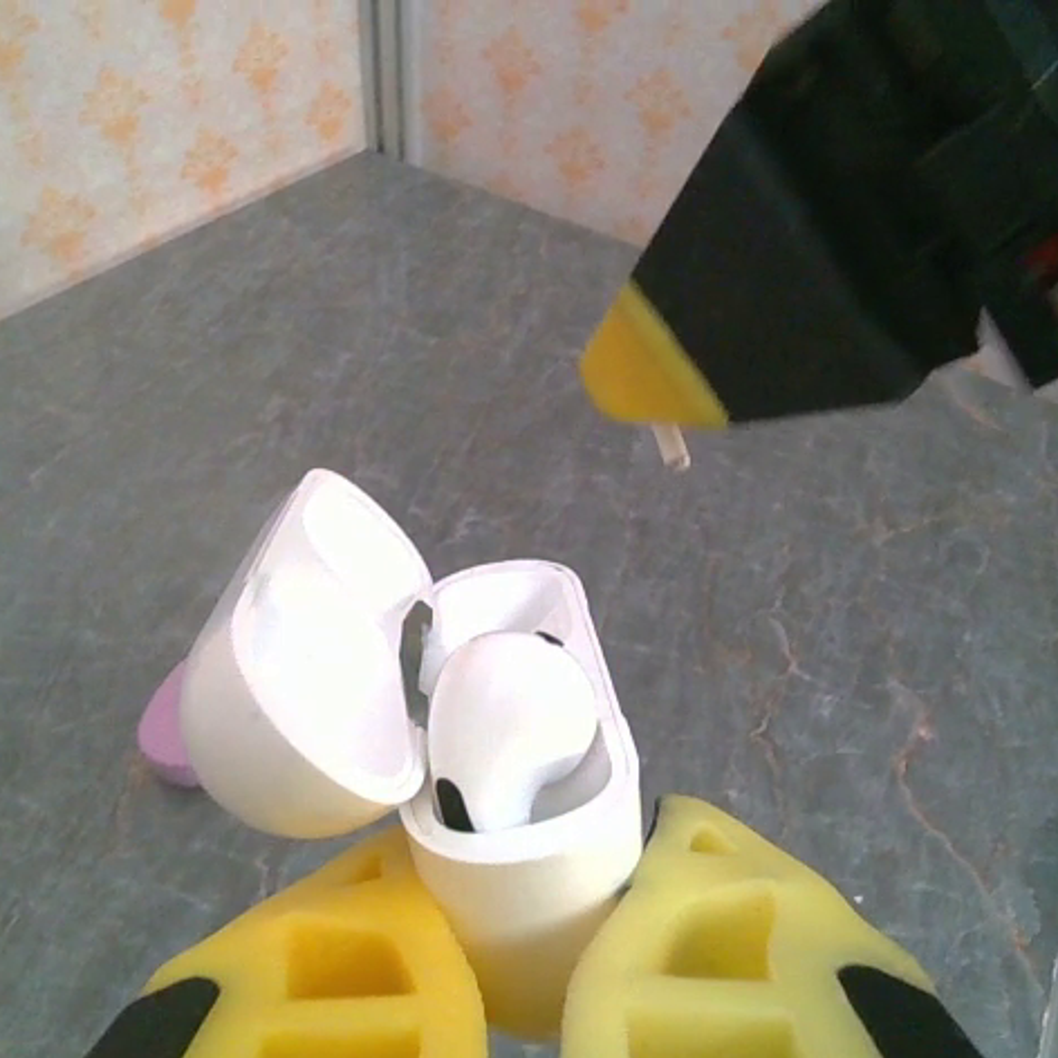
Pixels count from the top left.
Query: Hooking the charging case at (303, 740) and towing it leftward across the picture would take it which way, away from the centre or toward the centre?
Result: away from the centre
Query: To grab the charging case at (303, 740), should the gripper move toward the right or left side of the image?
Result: left
